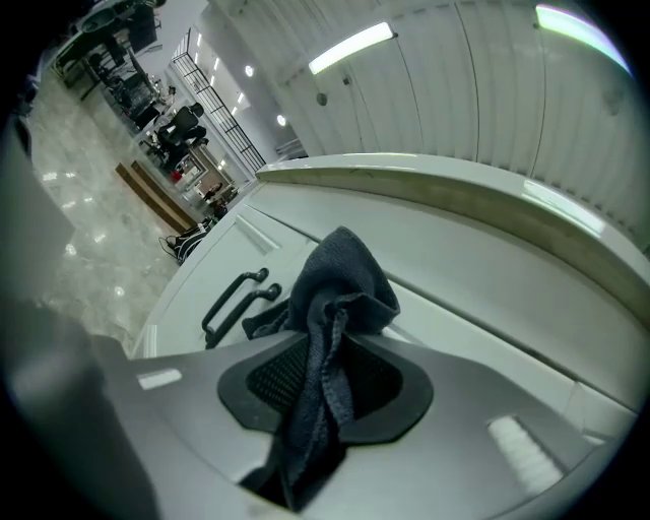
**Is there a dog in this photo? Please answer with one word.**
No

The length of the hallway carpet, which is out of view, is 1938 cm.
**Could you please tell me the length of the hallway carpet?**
1938 cm

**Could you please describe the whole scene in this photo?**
A gripper holds a dark, crumpled cloth in front of a white cabinet with black handles. Behind it is a bright room with a shiny, pale floor, dark chairs and other furniture. Long lights shine on the pale ceiling, and the view is tilted with dark, rounded edges.

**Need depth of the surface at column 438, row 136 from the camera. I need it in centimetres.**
Its depth is about 132.6 cm.

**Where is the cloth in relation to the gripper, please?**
The cloth is held between the gripper's black jaws.

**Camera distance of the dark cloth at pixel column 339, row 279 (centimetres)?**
Somewhere near 10.4 cm.

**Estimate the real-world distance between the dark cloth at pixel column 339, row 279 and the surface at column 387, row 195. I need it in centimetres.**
About 12.5 cm apart.

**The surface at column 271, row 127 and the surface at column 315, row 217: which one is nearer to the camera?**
Pretty sure it's the surface at column 315, row 217.

